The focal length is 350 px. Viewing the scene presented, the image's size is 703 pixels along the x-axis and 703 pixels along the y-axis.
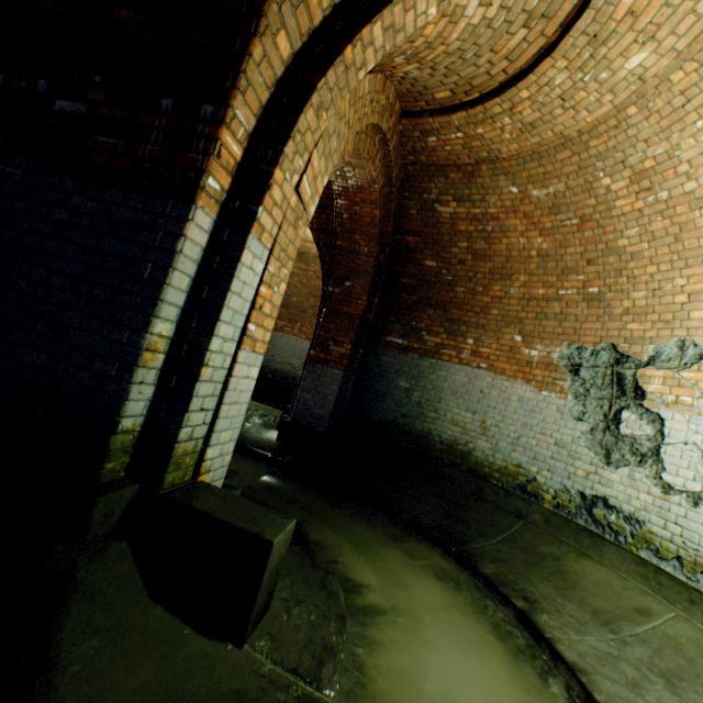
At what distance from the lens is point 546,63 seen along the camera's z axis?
307 centimetres

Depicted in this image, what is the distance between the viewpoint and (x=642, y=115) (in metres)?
3.32

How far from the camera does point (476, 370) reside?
589cm

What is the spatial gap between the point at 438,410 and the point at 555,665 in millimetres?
3682

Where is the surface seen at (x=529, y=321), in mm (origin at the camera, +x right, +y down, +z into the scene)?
(2763, -468, 5441)

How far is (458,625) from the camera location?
110 inches

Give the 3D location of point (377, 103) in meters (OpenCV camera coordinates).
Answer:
(0.25, -2.39, 3.40)

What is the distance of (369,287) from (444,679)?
5030 millimetres

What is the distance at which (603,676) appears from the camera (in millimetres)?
2484

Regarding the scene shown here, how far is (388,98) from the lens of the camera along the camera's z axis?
12.0 ft

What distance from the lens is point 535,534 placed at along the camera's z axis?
14.5 ft

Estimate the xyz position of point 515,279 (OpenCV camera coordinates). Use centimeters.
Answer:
(256, -112, 548)

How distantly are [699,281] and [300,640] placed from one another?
193 inches

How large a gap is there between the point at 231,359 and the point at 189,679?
157cm

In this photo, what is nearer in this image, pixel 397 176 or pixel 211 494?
pixel 211 494

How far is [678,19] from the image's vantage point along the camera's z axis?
8.20 feet

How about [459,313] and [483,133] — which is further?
[459,313]

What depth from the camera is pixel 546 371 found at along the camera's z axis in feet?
16.9

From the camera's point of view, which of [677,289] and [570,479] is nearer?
[677,289]

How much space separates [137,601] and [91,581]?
0.23m

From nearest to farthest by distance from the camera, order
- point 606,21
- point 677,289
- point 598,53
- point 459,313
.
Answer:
1. point 606,21
2. point 598,53
3. point 677,289
4. point 459,313

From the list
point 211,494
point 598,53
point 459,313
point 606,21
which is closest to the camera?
point 211,494

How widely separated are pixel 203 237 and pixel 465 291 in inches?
192
